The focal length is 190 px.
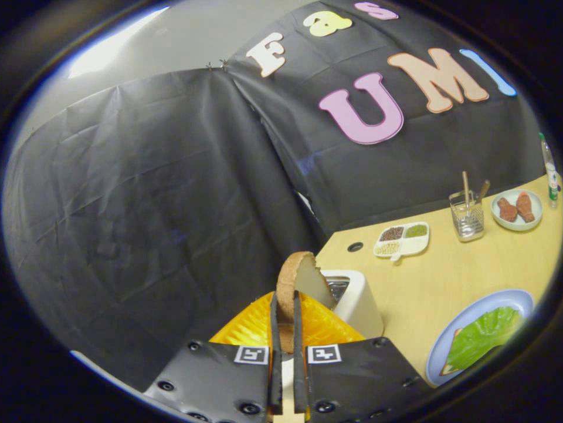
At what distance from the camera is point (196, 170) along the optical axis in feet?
2.268

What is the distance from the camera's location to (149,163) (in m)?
0.575

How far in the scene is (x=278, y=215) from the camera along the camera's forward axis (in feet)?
2.877

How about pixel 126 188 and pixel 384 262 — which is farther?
pixel 126 188

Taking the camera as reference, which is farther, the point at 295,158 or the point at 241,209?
the point at 295,158

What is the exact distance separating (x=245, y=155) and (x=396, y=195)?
27.74 inches

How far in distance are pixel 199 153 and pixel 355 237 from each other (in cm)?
73.1

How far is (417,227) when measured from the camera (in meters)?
0.486

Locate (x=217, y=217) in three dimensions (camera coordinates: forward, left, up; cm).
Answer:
(70.2, 24.4, -2.5)

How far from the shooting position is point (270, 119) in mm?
904

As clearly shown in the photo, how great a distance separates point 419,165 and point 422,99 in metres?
0.320

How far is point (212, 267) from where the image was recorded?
0.636 m

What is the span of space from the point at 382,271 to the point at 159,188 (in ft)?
2.486

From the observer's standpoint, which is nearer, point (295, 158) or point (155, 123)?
point (155, 123)

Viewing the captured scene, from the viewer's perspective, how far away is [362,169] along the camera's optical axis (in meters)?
0.765

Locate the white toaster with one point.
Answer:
(357, 305)

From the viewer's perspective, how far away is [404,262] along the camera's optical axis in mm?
393

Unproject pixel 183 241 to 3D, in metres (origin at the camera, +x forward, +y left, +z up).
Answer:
(0.598, 0.341, -0.116)

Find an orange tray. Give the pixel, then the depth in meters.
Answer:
[254, 326], 0.087 meters

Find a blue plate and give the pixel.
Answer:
(518,300)

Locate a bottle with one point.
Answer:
[552, 174]
